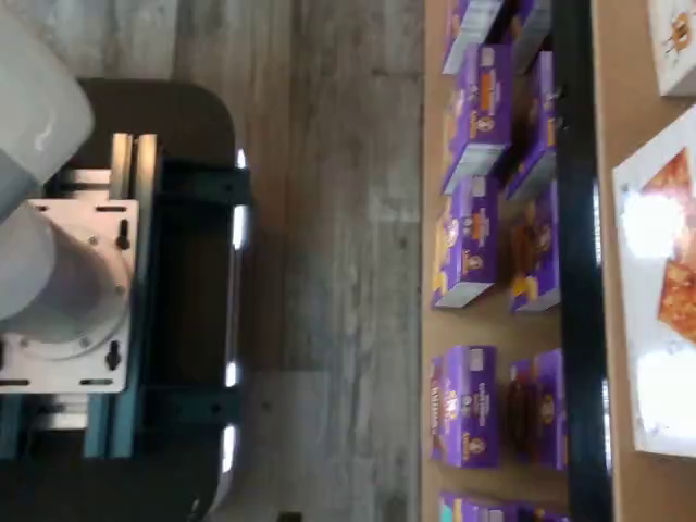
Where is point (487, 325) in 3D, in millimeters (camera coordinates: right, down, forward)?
(198, 80, 993)

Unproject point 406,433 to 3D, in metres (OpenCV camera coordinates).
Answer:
(0.076, 0.249, 1.020)

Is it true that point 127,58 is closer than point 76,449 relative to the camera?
No

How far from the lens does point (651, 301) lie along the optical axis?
297mm

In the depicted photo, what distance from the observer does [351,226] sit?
3.581 feet

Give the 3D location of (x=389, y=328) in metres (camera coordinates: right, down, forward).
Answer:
(0.053, 0.090, 1.056)

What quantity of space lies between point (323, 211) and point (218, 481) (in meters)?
0.533

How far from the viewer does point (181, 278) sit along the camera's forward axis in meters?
0.717

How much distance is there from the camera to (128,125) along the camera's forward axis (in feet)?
2.491

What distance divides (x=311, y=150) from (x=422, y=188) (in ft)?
0.671

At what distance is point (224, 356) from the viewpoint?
2.316 ft

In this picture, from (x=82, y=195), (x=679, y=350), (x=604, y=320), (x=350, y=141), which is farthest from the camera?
(x=350, y=141)

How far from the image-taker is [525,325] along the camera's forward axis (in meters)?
0.996

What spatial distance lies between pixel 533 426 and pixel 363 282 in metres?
0.359

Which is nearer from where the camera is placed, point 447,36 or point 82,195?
point 82,195

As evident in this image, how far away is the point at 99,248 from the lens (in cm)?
64.0

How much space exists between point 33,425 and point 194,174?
30.3 cm

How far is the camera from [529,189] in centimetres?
97.6

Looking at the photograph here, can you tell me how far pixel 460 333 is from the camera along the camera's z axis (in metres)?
0.988

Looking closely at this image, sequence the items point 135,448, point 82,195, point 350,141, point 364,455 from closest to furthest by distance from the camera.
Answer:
point 135,448, point 82,195, point 364,455, point 350,141

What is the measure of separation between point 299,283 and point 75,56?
55.4cm

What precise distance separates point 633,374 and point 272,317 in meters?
0.782

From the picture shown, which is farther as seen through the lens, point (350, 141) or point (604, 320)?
point (350, 141)
